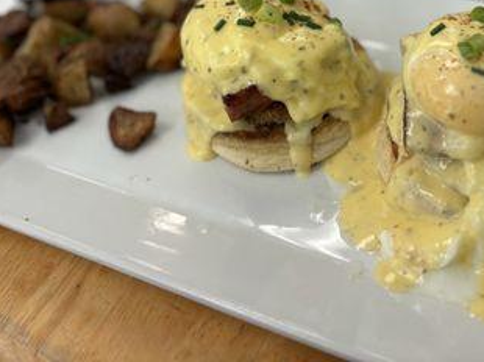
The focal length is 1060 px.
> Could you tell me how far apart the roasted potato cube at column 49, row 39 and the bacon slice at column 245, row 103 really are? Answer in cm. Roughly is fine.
~14cm
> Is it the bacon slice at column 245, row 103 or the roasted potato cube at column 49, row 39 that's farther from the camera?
the roasted potato cube
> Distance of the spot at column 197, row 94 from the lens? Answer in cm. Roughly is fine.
~49cm
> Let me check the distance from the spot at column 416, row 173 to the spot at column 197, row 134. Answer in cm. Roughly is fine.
~11cm
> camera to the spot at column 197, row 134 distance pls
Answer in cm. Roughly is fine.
~50cm
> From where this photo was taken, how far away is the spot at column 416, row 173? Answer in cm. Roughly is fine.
~44cm
